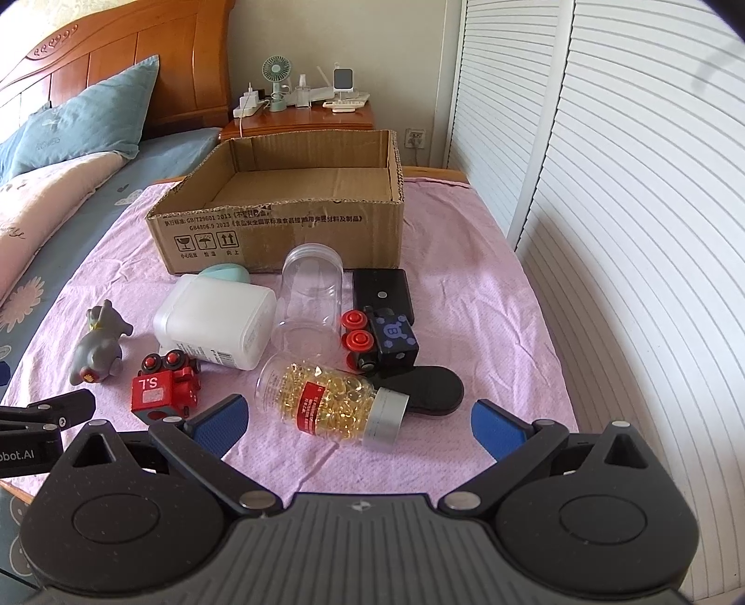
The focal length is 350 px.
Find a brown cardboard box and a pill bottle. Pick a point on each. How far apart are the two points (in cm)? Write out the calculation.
Brown cardboard box: pixel (270, 171), depth ≈ 49.2 cm
Pill bottle: pixel (332, 404), depth ≈ 19.9 cm
Difference across the image ≈ 30.6 cm
Depth difference = 49.2 - 19.9 = 29.3 cm
Straight-line distance = sqrt(difference across the image^2 + depth difference^2) = sqrt(30.6^2 + 29.3^2) = 42.4 cm
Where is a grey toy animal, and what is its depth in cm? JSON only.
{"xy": [97, 358], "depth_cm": 21.8}
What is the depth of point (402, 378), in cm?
24.7
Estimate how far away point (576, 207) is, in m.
0.472
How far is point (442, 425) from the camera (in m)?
0.231
